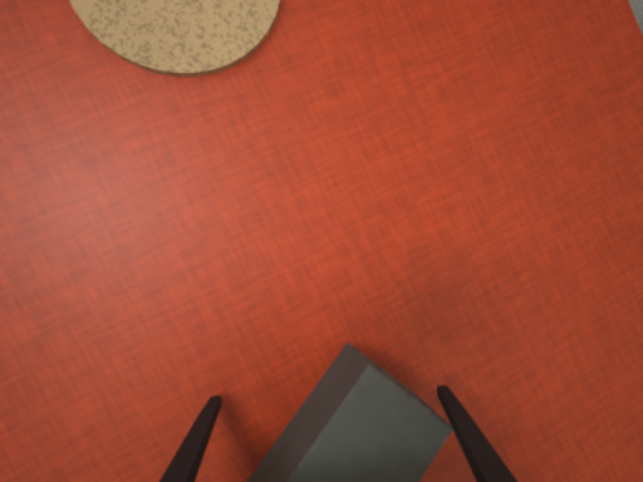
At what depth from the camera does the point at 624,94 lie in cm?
20.3

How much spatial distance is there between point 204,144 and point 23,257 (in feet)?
0.293

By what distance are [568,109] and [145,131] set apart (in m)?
0.224

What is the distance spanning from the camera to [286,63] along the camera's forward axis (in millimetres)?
168

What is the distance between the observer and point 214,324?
0.158 meters

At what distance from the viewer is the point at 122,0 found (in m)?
0.151

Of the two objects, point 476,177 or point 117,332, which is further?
point 476,177

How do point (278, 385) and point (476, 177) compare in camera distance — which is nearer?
point (278, 385)

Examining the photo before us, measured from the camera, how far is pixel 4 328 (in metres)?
0.144

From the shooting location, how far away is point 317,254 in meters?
0.168

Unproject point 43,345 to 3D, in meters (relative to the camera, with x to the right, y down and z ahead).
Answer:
(-0.118, 0.044, 0.146)

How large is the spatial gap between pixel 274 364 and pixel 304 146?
0.347 ft

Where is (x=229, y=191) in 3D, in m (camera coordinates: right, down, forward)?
(-0.043, -0.023, 0.161)

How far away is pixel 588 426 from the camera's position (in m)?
0.192

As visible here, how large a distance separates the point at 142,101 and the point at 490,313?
0.200 m

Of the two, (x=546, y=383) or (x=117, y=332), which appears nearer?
(x=117, y=332)

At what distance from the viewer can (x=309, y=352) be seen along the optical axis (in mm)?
166

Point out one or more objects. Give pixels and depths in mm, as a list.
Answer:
- block (356, 429): 132 mm
